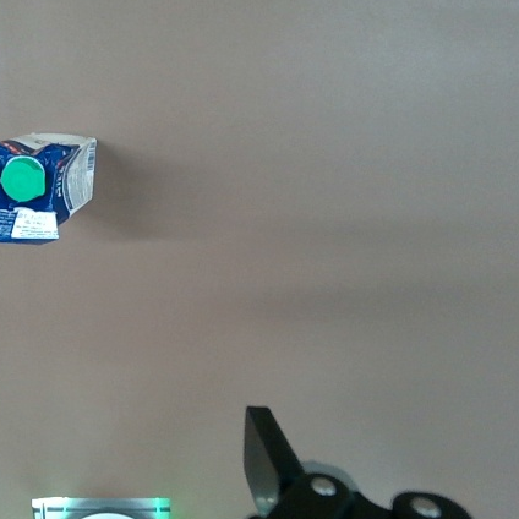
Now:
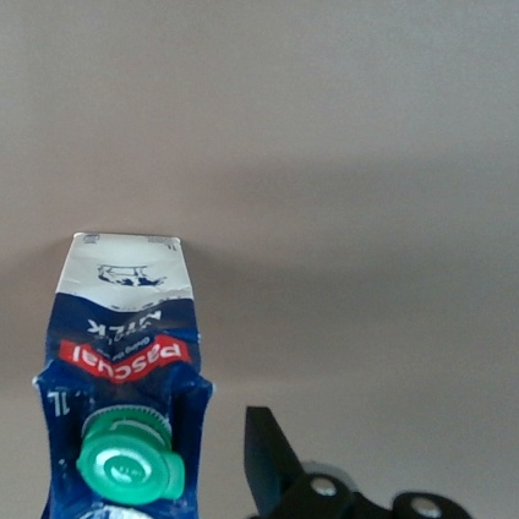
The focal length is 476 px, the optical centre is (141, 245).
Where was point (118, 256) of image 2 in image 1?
[50, 138]
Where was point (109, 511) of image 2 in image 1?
[16, 212]
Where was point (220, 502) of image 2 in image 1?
[130, 331]
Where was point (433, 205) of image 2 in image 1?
[257, 119]
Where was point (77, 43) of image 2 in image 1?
[31, 14]
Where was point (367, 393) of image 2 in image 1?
[225, 251]
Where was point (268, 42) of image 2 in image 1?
[145, 14]
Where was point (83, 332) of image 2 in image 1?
[14, 144]
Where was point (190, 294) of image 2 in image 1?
[81, 146]
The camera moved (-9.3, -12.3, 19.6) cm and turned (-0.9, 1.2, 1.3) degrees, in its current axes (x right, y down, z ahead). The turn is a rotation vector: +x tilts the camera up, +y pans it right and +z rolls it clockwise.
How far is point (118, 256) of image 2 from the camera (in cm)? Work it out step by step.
In image 1: (50, 138)
Lens distortion: small
Without the rotation = (50, 138) rotated by (0.9, -1.2, -1.3) degrees = (37, 132)
Shift in y = 132 - 256 = -124 px
Pixels from centre = 132 - 245 = -113 px
Depth = (focal length × move down - pixels from centre × move ahead) / shift = (476 × (-12.3) - (-113) × 19.6) / (-124) = (-5854.8 - (-2214.8)) / (-124) = -3640 / (-124) = 29.4 cm
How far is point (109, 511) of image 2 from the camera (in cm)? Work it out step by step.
In image 1: (16, 212)
Lens distortion: small
Without the rotation = (16, 212) rotated by (0.9, -1.2, -1.3) degrees = (4, 207)
Shift in y = 207 - 511 = -304 px
Pixels from centre = 207 - 245 = -38 px
Depth = (focal length × move down - pixels from centre × move ahead) / shift = (476 × (-12.3) - (-38) × 19.6) / (-304) = (-5854.8 - (-744.8)) / (-304) = -5110 / (-304) = 16.8 cm
